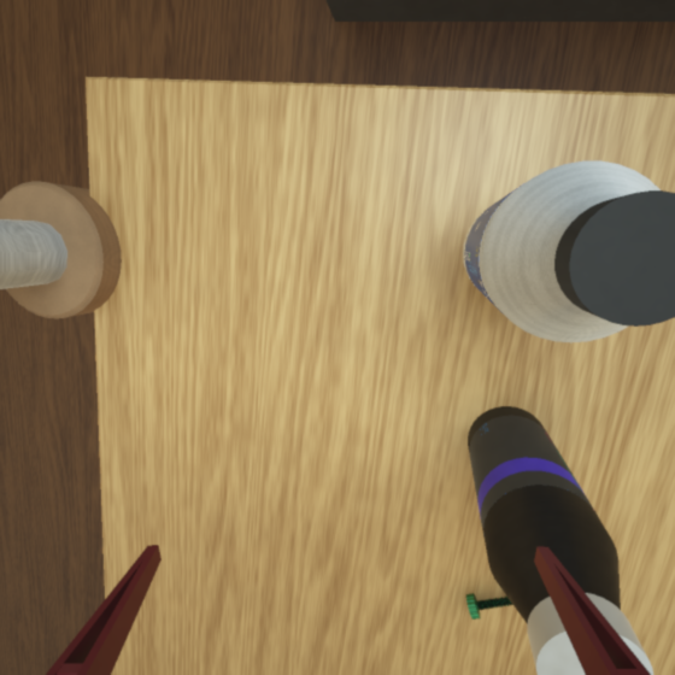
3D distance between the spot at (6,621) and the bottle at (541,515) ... 74.3 in.
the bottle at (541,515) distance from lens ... 6.2 in.
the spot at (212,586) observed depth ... 13.3 in.
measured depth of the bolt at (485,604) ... 11.0 in.
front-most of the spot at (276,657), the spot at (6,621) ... The spot at (276,657).
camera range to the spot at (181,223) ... 11.0 in.
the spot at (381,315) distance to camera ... 10.4 in.
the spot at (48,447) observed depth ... 47.2 in.
